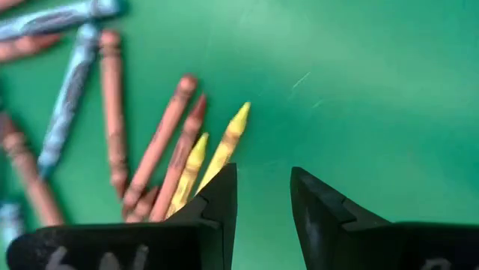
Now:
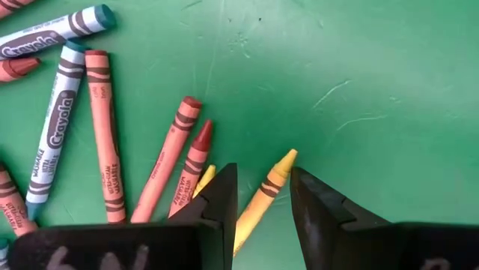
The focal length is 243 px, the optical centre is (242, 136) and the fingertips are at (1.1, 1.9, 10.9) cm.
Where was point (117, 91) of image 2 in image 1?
[125, 68]
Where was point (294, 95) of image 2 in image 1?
[277, 76]
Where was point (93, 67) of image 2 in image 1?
[107, 45]
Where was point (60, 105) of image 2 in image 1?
[76, 76]
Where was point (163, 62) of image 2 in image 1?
[167, 44]
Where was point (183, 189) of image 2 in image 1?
[179, 154]
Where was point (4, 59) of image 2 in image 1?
[29, 34]
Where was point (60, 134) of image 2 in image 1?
[74, 103]
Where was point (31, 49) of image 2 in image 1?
[54, 26]
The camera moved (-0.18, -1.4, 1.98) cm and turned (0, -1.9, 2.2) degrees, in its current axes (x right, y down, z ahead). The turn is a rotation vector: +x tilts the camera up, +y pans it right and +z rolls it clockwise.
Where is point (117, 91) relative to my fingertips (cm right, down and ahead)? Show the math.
In image 1: (125, 68)
Lens distortion: small
Without the rotation = (125, 68) rotated by (0, 1.9, -2.2) degrees = (132, 73)
Parallax in y = 73 - 91 = -18 px
Pixels from centre = 73 - 136 = -63 px
Depth = (focal length * move down - pixels from centre * move ahead) / parallax = (243 * (-1.4) - (-63) * 1.98) / (-18) = (-340.2 - (-124.74)) / (-18) = -215.46 / (-18) = 12.0 cm
Right of the camera = (x - centre x) * depth / focal length = (117 - 242) * 12.0 / 243 = -6.2 cm
Down from the camera = (y - centre y) * depth / focal length = (91 - 136) * 12.0 / 243 = -2.2 cm
From the fingertips = (right, down, depth) - fingertips = (-6.2, -2.2, 12.0) - (1.1, 1.9, 10.9) = (-7.3, -4.1, 1.1) cm
Between the fingers? no
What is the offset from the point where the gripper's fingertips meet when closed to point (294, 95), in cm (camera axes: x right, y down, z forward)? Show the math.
In image 1: (277, 76)
Lens distortion: small
Without the rotation = (277, 76) rotated by (0, 1.9, -2.2) degrees = (283, 74)
Parallax in y = 74 - 95 = -21 px
Pixels from centre = 74 - 136 = -62 px
Depth = (focal length * move down - pixels from centre * move ahead) / parallax = (243 * (-1.4) - (-62) * 1.98) / (-21) = (-340.2 - (-122.76)) / (-21) = -217.44 / (-21) = 10.4 cm
Right of the camera = (x - centre x) * depth / focal length = (294 - 242) * 10.4 / 243 = 2.2 cm
Down from the camera = (y - centre y) * depth / focal length = (95 - 136) * 10.4 / 243 = -1.8 cm
From the fingertips = (right, down, depth) - fingertips = (2.2, -1.8, 10.4) - (1.1, 1.9, 10.9) = (1.1, -3.7, -0.5) cm
Between the fingers? no
